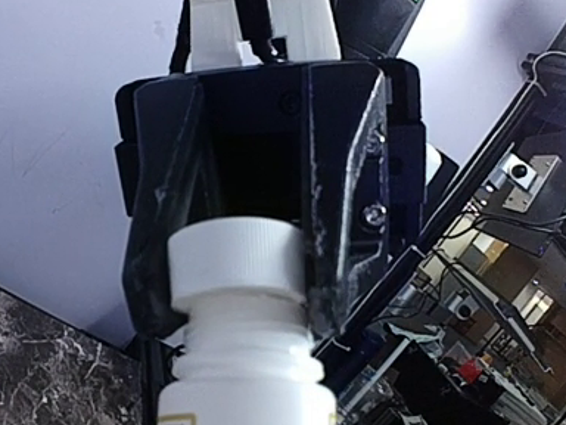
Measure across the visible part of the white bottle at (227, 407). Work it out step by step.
Real span ≈ 3.1 cm
Opposite edges: (159, 407), (335, 407)
Span in pixels = 335 - 159 = 176 px
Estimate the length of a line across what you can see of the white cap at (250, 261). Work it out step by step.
Real span ≈ 2.4 cm
Opposite edges: (169, 268), (303, 257)
Span in pixels = sqrt((303 - 169)^2 + (268 - 257)^2) = 134 px
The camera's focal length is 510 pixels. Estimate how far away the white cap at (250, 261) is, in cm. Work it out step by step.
Depth = focal length * real span / span in pixels = 510 * 2.4 / 134 = 9.1 cm
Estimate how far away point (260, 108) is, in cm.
14.4
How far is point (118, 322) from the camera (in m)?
0.766
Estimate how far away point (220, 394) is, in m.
0.079
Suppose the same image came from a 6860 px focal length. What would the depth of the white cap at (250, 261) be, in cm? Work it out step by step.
Depth = focal length * real span / span in pixels = 6860 * 2.4 / 134 = 122.9 cm
